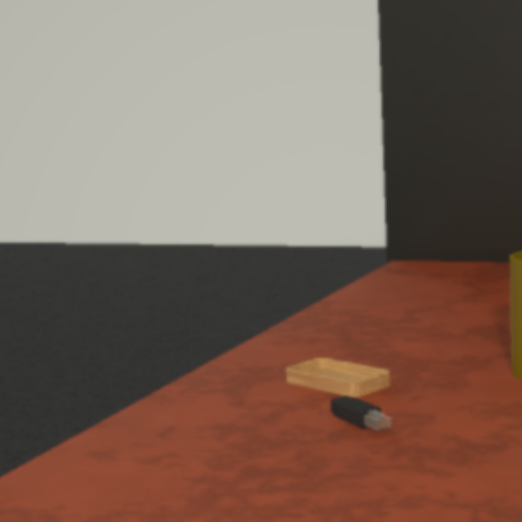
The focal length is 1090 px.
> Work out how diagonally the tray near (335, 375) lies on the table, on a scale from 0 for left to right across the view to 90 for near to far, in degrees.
47°
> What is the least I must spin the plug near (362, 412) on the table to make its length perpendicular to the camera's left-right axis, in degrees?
27°
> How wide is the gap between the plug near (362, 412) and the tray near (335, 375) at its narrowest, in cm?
3 cm
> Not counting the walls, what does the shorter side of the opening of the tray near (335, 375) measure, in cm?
4 cm
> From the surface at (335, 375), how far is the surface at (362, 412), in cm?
13 cm
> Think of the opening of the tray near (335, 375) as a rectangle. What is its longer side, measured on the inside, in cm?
7 cm
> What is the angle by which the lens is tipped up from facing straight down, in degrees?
81°
